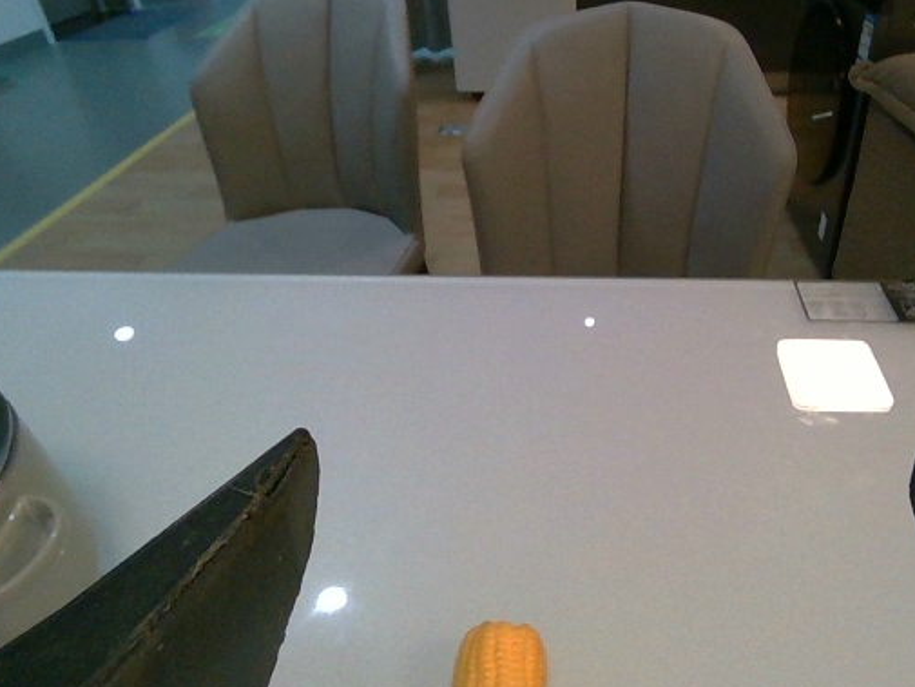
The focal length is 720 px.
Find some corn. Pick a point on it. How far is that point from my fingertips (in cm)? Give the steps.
Where the fingertips would meet: at (611, 460), depth ≈ 10.0 cm
Corn: at (497, 677), depth ≈ 35.4 cm
Forward = object depth - fingertip depth = 35.4 - 10.0 = 25.4 cm
Right of the fingertips ≈ -3.6 cm
Down from the fingertips ≈ 16.4 cm
Straight-line distance = √(forward² + right² + down²) = √(25.4² + (-3.6)² + 16.4²) = 30.4 cm
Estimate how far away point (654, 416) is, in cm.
62.3
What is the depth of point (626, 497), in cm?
54.6
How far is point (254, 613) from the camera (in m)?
0.082
